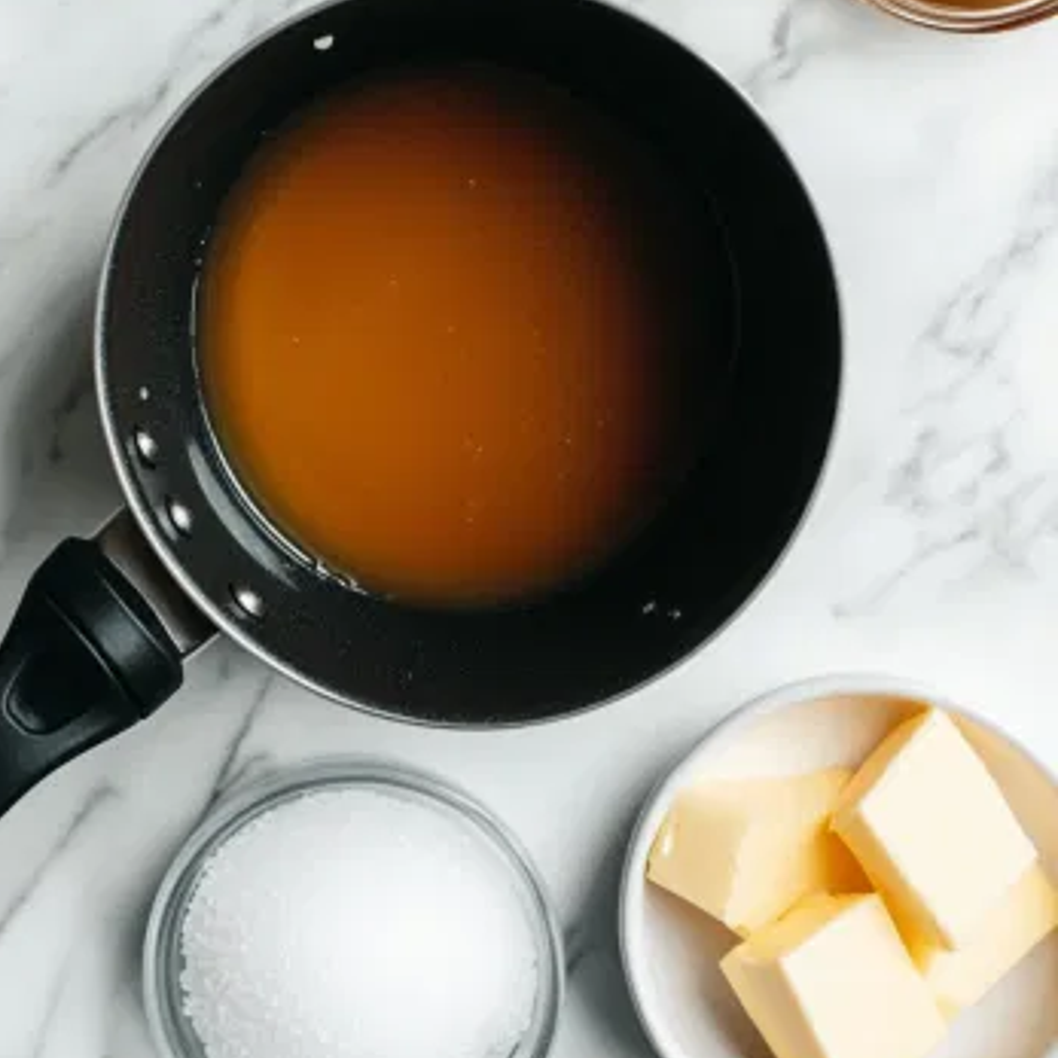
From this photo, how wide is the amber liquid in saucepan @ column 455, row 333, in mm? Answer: 125 millimetres
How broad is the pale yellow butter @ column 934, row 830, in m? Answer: 0.037 metres
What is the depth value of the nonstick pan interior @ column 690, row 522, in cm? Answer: 83.7 centimetres
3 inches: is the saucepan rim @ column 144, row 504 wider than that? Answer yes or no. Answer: yes
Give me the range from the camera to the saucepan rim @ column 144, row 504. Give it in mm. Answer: 786 millimetres
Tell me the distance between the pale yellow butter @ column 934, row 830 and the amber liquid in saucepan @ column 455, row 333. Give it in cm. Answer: 16.2 centimetres
